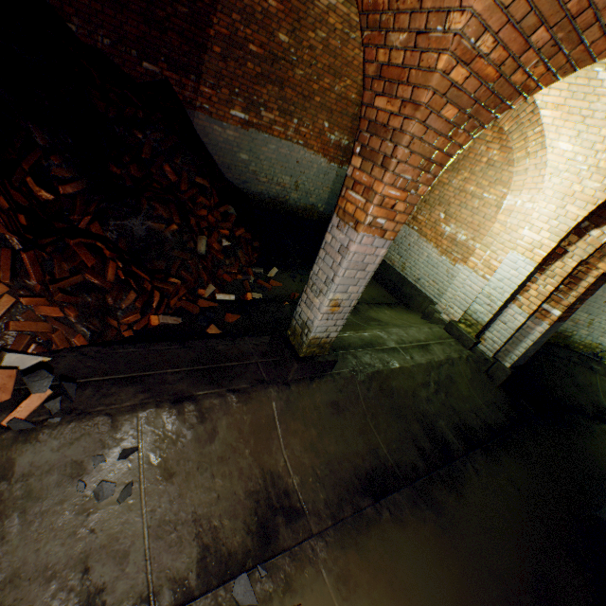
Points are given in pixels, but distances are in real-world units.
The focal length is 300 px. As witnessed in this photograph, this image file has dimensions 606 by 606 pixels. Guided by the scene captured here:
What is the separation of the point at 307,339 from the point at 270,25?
5434 millimetres

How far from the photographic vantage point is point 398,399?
4203 mm

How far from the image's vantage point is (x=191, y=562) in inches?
84.8

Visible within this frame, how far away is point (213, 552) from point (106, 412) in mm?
1351

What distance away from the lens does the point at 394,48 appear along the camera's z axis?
2143mm

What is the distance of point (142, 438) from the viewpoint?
2.49m

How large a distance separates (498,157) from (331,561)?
7069 millimetres

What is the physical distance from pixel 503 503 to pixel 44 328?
17.5 ft

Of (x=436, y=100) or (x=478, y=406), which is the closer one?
(x=436, y=100)

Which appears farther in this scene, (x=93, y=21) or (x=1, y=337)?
(x=93, y=21)

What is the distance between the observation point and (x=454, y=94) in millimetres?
2068

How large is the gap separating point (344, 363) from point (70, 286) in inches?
127

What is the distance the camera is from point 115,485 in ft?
7.39

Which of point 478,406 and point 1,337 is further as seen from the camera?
point 478,406

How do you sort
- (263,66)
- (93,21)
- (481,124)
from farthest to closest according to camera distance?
(263,66) → (93,21) → (481,124)

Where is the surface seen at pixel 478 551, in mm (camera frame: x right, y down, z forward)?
(1812, 2563, 3125)

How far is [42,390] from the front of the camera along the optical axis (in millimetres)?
2232

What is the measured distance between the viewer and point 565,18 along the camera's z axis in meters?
1.78

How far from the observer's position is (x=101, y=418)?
2395 millimetres

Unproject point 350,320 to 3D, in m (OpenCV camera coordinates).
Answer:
(0.90, 0.33, 5.68)

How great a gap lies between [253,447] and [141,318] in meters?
2.00

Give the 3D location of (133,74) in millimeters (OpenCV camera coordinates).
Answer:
(-2838, -3818, 5059)

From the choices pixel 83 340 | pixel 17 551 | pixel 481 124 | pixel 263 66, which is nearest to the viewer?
pixel 17 551
